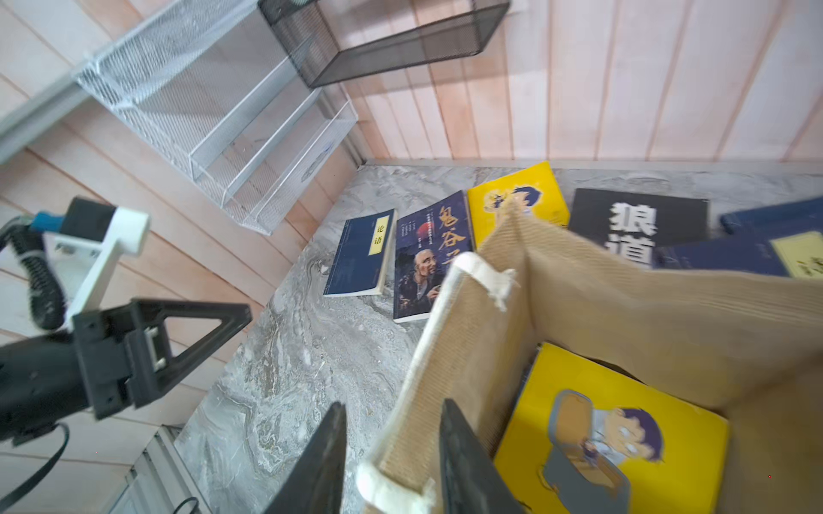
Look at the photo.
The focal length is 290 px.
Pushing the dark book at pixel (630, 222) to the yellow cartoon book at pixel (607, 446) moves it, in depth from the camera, closer
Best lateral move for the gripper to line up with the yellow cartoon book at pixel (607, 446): right.
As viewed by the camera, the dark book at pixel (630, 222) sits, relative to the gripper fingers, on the right.
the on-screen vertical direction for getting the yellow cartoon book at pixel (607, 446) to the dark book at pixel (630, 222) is up
